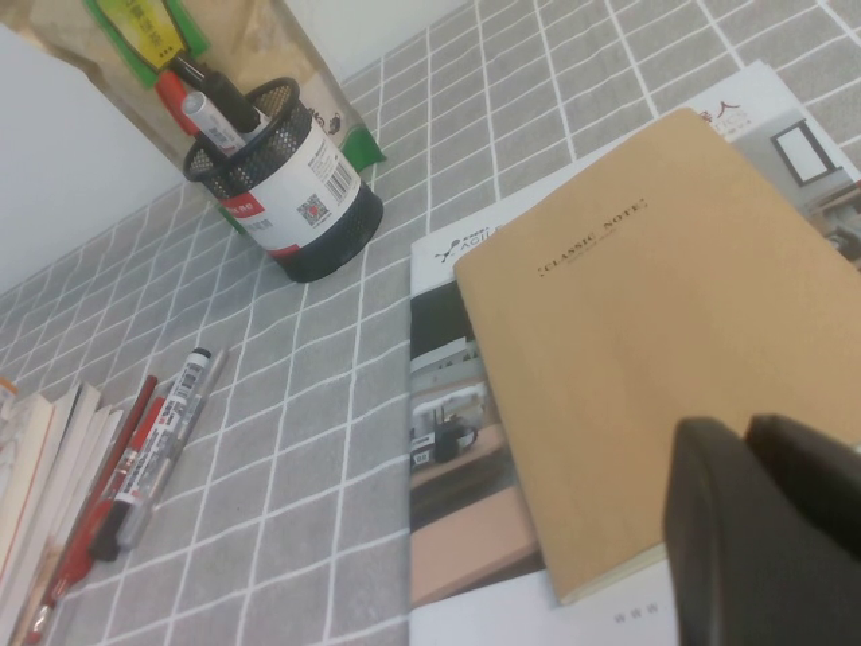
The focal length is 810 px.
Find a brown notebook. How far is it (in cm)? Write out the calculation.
Location: (632, 310)
Opposite edges: (501, 416), (830, 244)
Size in the image = √((830 - 501)² + (416 - 244)²) = 371 px
Physical size ≈ 14.1 cm
Distance from the camera = focal length · physical size / size in the image = 810 · 14.1 / 371 = 30.8 cm
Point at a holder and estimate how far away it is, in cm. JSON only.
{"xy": [291, 189], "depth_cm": 47.9}
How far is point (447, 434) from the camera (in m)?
0.362
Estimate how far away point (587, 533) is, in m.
0.281
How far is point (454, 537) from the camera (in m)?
0.321
